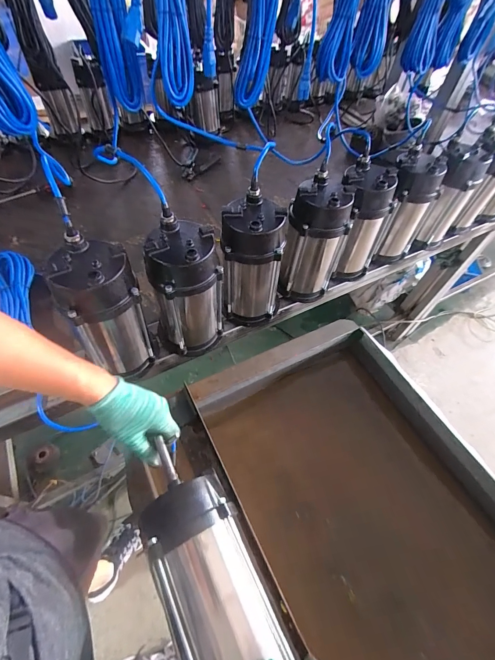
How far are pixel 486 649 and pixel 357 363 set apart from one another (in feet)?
1.816

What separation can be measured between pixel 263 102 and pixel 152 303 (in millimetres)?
1069

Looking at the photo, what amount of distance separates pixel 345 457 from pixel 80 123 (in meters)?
1.395

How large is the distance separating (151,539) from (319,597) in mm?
403

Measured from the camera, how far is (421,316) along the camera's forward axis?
1.474 metres

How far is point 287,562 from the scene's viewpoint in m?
0.606

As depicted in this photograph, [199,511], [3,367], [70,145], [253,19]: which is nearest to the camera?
[3,367]

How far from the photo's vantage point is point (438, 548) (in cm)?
65.0

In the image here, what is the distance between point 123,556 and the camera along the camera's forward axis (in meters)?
1.004

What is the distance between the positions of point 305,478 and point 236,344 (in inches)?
37.55

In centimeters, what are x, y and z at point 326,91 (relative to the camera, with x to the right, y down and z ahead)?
(35.1, -106.2, 138.1)

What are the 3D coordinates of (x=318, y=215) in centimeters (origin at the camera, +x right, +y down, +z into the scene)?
(13.6, -21.9, 59.3)

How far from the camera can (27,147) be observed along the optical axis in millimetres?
1004

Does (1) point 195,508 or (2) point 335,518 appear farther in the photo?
(2) point 335,518

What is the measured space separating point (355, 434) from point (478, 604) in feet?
1.178

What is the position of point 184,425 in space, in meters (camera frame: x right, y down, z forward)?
(-0.116, 0.178, 0.575)

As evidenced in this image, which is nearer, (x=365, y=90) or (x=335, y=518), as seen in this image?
(x=335, y=518)

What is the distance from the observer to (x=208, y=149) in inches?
44.80

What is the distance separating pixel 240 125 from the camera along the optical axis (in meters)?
1.243

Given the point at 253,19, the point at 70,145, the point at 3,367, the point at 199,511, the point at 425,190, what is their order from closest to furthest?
the point at 3,367 → the point at 199,511 → the point at 253,19 → the point at 425,190 → the point at 70,145

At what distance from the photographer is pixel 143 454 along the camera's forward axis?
0.446m

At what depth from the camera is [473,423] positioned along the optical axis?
136.7cm

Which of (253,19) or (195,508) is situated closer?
(195,508)
